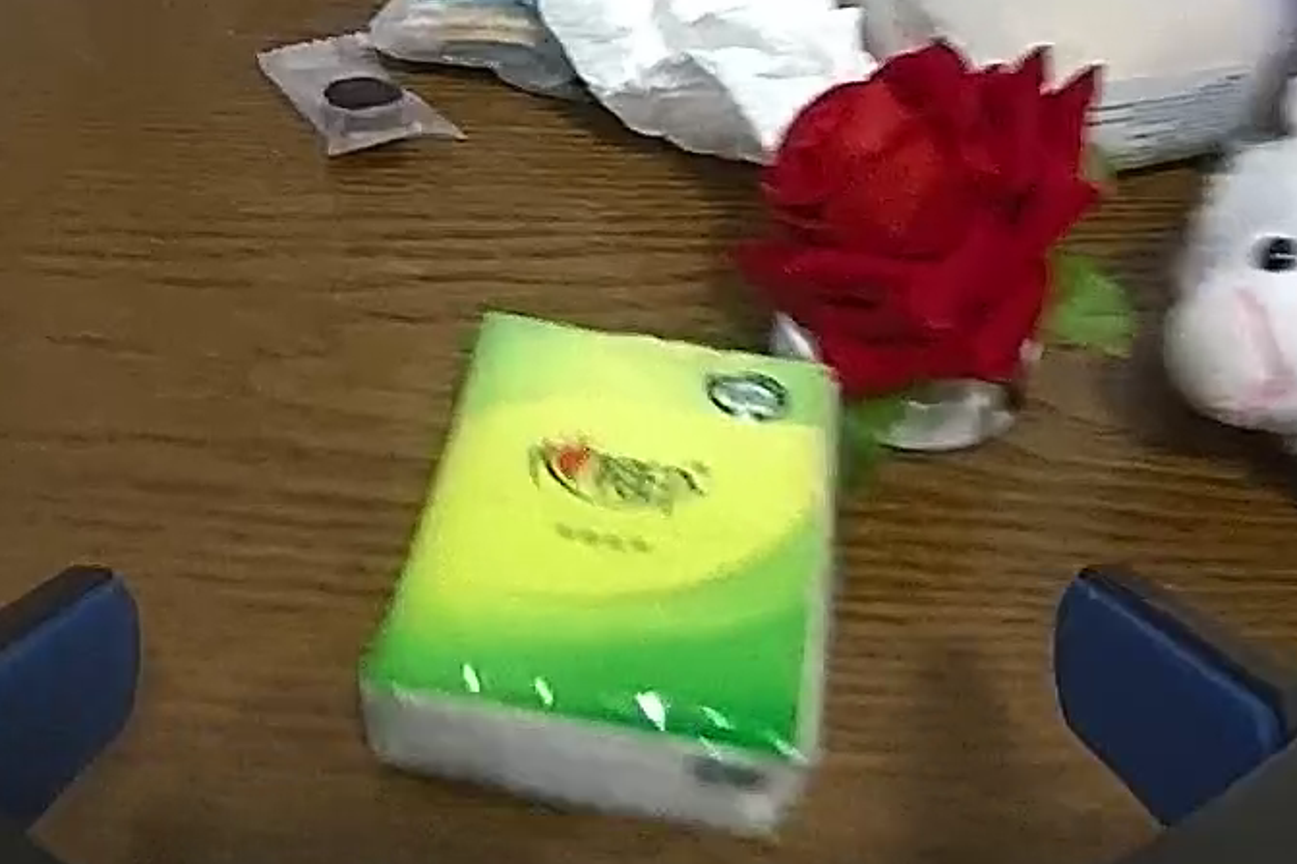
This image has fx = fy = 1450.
Estimate the green tissue pack's real width, not how big it looks in the image. (Unit: cm) 4.9
Give the depth of the green tissue pack relative to the camera. (Unit: cm) 15.9
